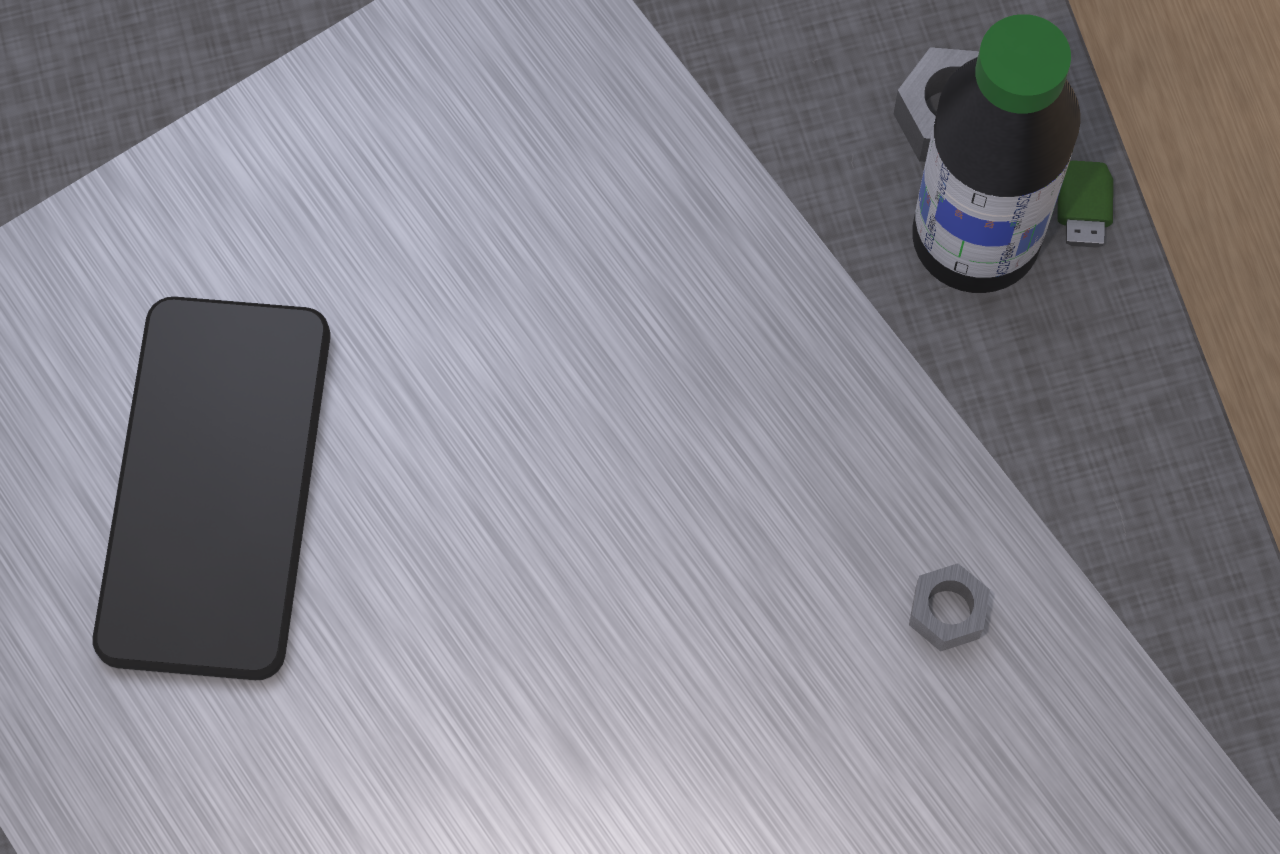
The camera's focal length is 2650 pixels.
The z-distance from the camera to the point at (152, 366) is 98.1 centimeters.
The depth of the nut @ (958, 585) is 94.8 centimeters.
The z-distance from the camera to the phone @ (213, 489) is 96.4 centimeters.
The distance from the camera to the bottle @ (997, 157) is 89.7 centimeters.
